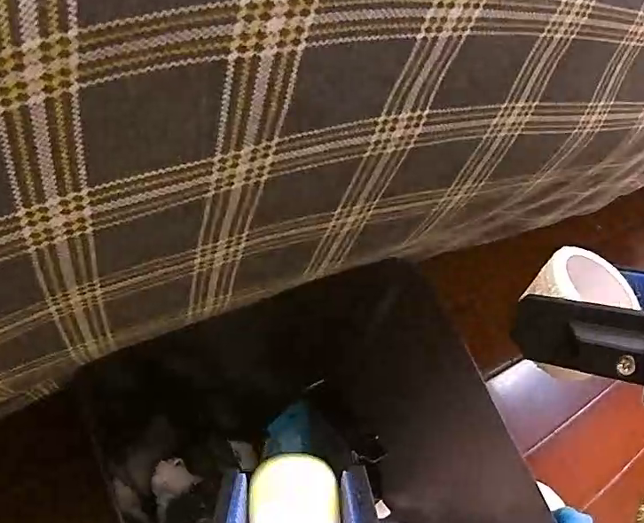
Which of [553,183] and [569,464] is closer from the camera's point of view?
[553,183]

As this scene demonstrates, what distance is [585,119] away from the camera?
0.160m

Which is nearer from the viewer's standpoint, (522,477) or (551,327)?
(551,327)

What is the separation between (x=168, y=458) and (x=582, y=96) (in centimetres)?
36.9

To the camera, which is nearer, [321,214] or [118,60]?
[118,60]

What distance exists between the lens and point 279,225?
140mm

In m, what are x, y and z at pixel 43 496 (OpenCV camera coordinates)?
(-0.223, 0.181, 0.364)

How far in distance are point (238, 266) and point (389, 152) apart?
0.053 meters

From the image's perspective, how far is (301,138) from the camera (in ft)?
0.373

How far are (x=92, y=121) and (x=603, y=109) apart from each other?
154 mm

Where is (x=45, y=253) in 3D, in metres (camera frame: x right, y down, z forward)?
(-0.056, -0.003, 0.102)

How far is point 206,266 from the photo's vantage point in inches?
5.59

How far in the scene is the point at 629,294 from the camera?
0.479ft

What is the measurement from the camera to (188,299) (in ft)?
0.510

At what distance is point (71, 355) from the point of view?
159 millimetres

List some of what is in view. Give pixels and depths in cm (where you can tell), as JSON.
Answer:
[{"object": "roll", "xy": [581, 278]}, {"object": "yellow cap", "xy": [295, 483], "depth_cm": 10.2}, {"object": "open black bin", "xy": [439, 398]}]

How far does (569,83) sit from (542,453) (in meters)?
0.498

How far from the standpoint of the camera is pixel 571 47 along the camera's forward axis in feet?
0.419
